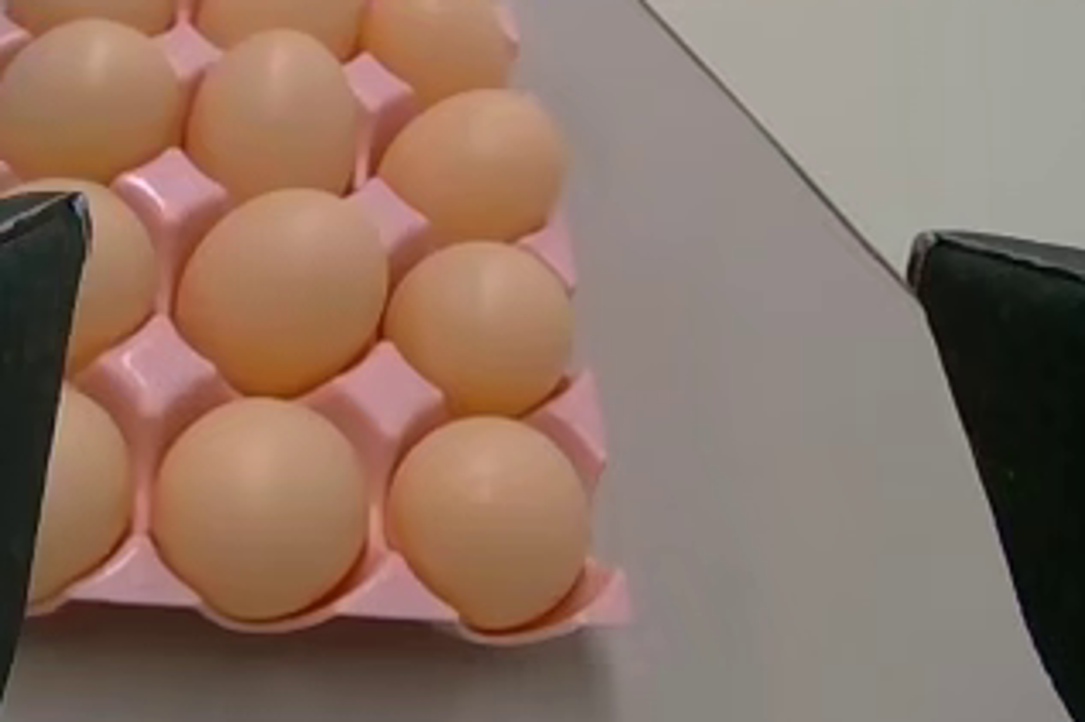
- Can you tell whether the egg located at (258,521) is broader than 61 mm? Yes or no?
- No
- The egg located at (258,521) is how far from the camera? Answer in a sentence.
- The camera sees the egg located at (258,521) at a depth of 231 mm.
